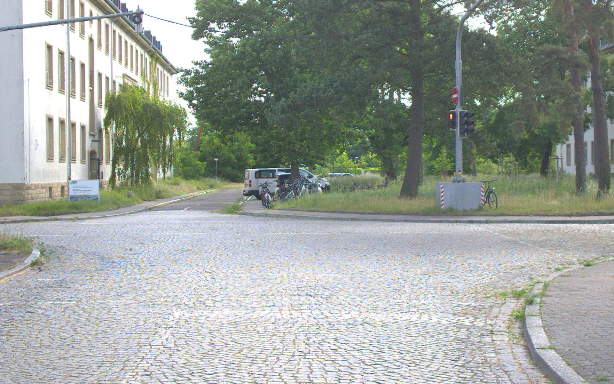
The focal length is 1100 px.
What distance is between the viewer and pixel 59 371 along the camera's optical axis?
856cm

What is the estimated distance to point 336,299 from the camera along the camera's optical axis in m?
13.1

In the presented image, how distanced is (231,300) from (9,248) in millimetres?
8136

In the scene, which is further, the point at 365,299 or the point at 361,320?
the point at 365,299

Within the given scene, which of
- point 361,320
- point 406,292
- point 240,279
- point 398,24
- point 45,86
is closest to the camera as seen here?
point 361,320

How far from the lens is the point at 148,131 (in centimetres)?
6691

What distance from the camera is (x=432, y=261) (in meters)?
18.4

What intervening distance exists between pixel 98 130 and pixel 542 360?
185 feet

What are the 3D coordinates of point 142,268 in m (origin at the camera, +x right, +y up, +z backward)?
(-2.55, -1.26, -17.21)

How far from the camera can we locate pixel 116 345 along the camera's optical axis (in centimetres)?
959

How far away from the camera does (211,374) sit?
8.22 meters

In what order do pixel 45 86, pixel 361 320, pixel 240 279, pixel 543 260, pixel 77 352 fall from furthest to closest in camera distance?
pixel 45 86
pixel 543 260
pixel 240 279
pixel 361 320
pixel 77 352

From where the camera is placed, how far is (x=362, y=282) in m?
15.1

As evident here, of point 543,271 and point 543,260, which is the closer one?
point 543,271

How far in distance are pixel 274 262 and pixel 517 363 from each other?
903 centimetres

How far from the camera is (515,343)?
10244mm

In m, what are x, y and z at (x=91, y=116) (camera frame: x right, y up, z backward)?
(-11.92, 3.97, -61.21)

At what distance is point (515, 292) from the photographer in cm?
1456

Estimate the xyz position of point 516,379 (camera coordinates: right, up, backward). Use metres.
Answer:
(1.63, -1.46, -8.42)

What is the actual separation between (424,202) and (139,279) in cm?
2801

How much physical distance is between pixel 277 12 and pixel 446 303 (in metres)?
43.8

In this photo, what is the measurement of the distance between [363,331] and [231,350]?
1744 mm

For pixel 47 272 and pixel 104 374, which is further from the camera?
pixel 47 272
